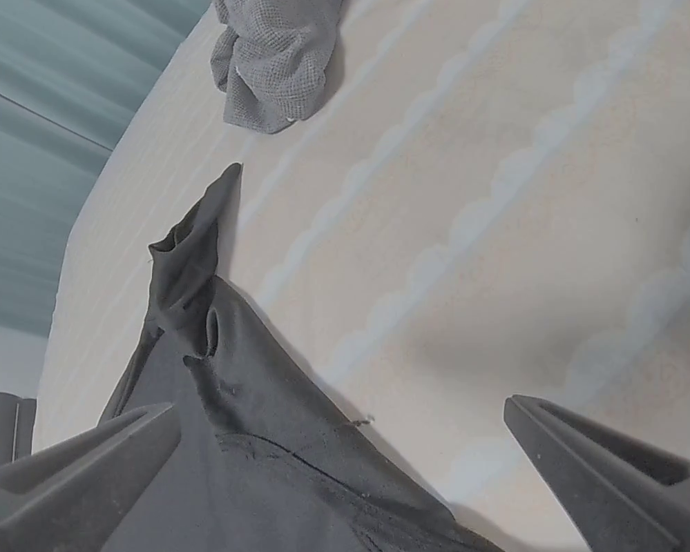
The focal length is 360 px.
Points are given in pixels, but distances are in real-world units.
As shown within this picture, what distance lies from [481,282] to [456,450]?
67 mm

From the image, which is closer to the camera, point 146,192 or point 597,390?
point 597,390

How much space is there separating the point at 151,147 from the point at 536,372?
72.4 centimetres

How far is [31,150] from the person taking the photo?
115.7 centimetres

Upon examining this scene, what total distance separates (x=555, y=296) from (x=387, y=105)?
152 millimetres

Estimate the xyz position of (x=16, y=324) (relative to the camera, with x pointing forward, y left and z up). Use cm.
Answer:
(184.8, 216.9, -39.3)

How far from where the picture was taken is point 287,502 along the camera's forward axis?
0.17 metres

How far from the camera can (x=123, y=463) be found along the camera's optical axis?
67 mm

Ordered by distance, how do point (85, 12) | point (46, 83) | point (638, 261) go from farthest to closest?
point (46, 83)
point (85, 12)
point (638, 261)

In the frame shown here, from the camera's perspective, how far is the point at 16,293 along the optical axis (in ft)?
5.48

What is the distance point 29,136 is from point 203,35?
1.07 metres

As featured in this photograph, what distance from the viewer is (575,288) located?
0.384ft

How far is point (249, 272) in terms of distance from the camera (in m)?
0.25

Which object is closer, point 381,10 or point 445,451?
point 445,451

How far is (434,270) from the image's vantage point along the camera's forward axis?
0.16 metres

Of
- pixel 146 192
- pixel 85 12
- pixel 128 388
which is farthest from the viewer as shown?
pixel 85 12

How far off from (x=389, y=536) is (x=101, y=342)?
0.50 m

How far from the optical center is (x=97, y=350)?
46.9cm

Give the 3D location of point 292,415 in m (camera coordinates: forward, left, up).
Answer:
(0.183, 0.027, -0.073)

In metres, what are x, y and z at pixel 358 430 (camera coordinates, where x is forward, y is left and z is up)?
(0.160, -0.006, -0.071)

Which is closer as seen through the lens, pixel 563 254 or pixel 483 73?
pixel 563 254

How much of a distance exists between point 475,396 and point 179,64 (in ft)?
3.27

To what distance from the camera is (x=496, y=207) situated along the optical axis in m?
0.14
